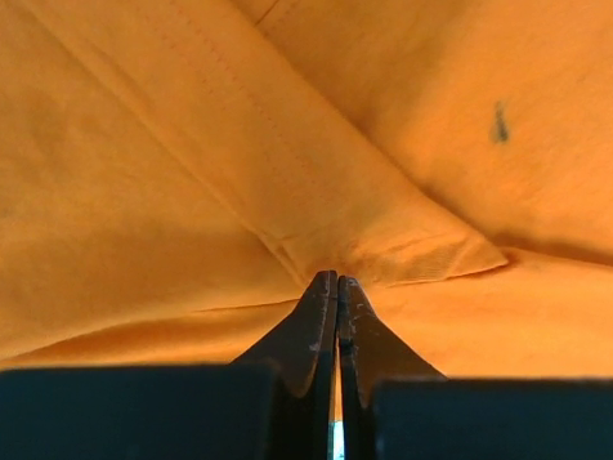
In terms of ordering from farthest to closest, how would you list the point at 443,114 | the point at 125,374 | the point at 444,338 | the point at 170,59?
the point at 444,338
the point at 443,114
the point at 170,59
the point at 125,374

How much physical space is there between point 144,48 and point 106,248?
0.191 feet

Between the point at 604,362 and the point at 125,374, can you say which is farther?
the point at 604,362

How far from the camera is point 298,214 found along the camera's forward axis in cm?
14.4

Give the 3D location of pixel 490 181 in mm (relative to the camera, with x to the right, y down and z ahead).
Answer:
(59, -16, 156)

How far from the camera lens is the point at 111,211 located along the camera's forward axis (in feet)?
0.466

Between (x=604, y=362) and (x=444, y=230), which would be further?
(x=604, y=362)

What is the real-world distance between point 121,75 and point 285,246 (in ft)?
0.207

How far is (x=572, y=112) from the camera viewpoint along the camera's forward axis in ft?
0.489

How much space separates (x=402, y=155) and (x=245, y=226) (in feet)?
0.166

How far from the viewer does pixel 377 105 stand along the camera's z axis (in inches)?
5.37

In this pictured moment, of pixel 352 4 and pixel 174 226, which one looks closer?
pixel 352 4

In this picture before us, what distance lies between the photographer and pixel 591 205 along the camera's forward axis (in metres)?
0.168

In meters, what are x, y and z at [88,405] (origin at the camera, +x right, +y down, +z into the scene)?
(-0.014, 0.011, 0.034)

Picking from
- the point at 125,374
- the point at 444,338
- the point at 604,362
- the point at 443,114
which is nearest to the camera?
the point at 125,374

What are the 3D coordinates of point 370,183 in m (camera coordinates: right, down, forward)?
(0.018, -0.013, 0.141)

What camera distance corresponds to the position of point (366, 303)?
4.49 inches

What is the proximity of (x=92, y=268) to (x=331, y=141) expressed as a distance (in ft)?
0.251

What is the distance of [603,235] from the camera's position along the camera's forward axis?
0.574 ft

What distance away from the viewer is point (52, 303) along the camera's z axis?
5.78 inches

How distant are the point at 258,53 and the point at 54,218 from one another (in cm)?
7.1

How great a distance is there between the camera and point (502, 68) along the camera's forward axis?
13.9 centimetres
